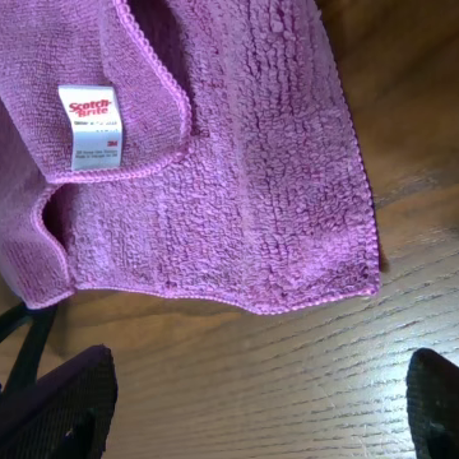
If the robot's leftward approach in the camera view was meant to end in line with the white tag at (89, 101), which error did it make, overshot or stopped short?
stopped short
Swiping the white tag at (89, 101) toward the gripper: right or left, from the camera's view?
right
